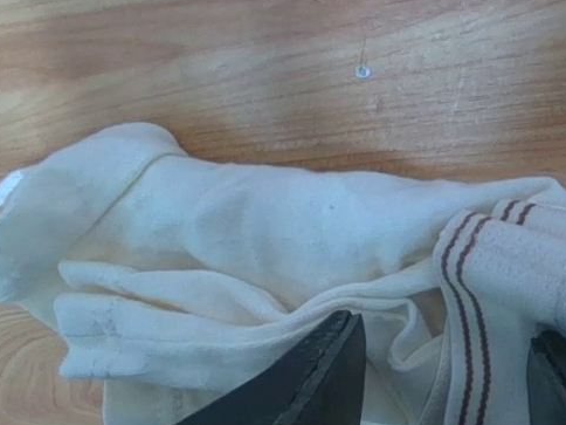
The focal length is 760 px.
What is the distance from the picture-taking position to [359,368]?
14.7 cm

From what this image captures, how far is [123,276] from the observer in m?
0.174

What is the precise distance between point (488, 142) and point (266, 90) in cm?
5.0

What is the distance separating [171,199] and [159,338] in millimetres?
30

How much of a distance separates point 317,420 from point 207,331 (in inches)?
2.24

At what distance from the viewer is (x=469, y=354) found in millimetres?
136

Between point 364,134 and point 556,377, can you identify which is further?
point 364,134

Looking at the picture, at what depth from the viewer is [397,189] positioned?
6.01 inches

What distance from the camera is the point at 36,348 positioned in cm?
23.0

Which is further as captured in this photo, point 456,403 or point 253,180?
point 253,180

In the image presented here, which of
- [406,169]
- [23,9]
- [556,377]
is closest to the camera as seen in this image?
[556,377]

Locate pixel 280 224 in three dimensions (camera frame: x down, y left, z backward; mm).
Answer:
(3, 0, -158)

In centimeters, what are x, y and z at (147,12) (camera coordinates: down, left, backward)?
(-4.3, 2.8, -17.6)

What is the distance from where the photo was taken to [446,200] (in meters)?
0.146

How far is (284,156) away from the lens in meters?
0.172

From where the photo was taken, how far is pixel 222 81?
0.173 meters

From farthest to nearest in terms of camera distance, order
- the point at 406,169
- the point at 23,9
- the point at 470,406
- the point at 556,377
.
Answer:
the point at 23,9, the point at 406,169, the point at 470,406, the point at 556,377

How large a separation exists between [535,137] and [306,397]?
0.238 ft

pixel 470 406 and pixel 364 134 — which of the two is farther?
pixel 364 134

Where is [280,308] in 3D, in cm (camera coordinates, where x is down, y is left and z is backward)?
(2.0, 0.0, -16.1)

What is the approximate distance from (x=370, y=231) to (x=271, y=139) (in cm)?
3.5

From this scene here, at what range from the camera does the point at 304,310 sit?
15.5 cm
